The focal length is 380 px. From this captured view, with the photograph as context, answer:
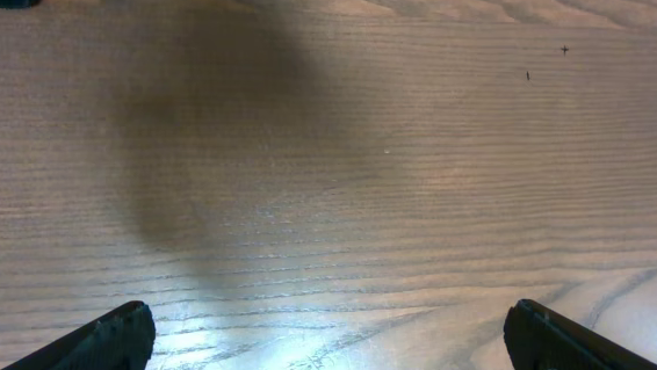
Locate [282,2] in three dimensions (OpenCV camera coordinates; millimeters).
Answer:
(-26, -102, 211)

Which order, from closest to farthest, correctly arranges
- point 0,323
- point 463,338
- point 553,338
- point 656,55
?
1. point 553,338
2. point 0,323
3. point 463,338
4. point 656,55

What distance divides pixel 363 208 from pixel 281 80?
8.6cm

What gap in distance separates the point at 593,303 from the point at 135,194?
30.3cm

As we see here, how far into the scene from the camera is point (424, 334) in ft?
0.744

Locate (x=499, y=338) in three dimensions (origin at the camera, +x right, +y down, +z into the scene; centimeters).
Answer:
(11.1, 9.9, 24.1)

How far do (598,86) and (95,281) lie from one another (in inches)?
13.39

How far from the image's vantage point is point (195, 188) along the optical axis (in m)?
0.197

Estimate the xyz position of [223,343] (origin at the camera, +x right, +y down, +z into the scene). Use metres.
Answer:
(-0.055, 0.084, 0.198)

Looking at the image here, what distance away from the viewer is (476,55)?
0.795 feet

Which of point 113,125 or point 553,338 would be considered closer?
point 553,338

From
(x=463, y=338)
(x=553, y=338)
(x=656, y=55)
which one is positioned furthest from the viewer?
(x=656, y=55)

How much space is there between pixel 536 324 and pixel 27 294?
211mm

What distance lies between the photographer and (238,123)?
203 millimetres

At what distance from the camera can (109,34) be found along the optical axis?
0.188 m

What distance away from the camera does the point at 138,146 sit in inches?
7.49

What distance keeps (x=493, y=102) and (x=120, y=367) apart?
0.796ft

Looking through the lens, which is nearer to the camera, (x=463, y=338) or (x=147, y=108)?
(x=147, y=108)

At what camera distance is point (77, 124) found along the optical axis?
0.184m

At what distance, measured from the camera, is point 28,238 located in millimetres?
177

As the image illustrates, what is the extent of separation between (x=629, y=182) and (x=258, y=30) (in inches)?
11.04

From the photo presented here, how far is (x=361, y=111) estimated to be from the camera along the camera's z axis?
0.221 metres

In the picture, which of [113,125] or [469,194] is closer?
[113,125]
